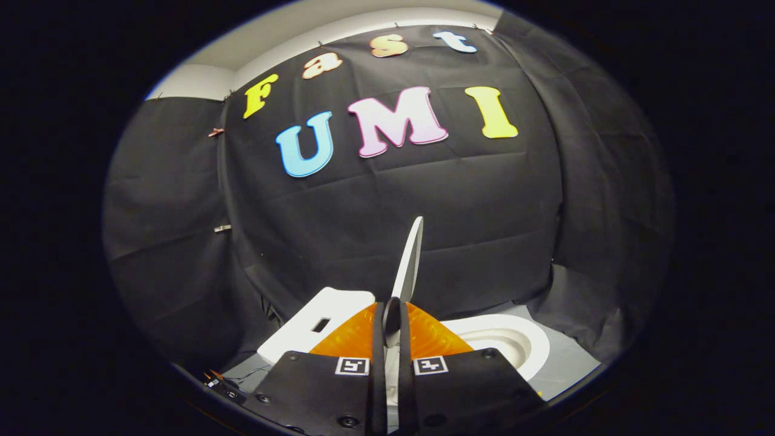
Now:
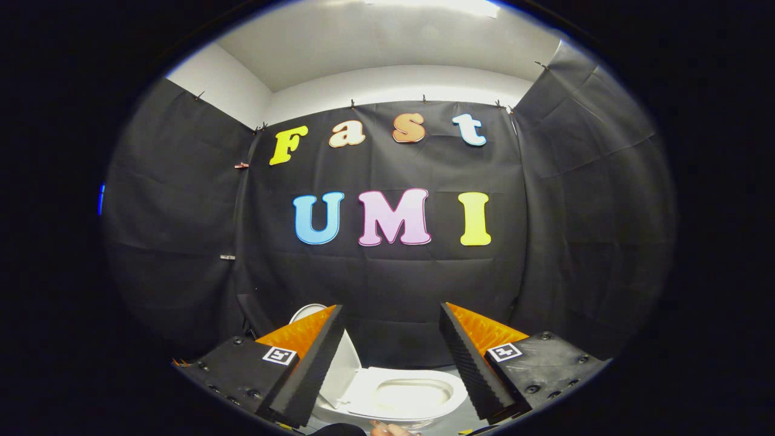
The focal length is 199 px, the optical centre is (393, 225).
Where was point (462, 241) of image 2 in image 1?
[486, 133]
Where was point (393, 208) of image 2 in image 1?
[393, 109]
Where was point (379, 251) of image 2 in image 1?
[388, 160]
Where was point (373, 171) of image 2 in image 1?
[359, 84]
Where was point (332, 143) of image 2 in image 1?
[306, 76]
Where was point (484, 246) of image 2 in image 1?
[511, 138]
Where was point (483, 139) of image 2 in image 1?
[472, 48]
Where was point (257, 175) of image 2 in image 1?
[233, 133]
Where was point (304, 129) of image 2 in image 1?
[273, 77]
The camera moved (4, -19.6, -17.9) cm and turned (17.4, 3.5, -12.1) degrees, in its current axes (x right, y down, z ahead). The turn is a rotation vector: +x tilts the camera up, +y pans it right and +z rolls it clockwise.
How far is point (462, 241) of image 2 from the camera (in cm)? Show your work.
In image 1: (486, 133)
Lens distortion: too large to triangulate
Depth by eye ~ 93.4 cm
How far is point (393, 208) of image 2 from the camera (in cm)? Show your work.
In image 1: (393, 109)
Lens distortion: too large to triangulate
Depth by eye ~ 99.7 cm
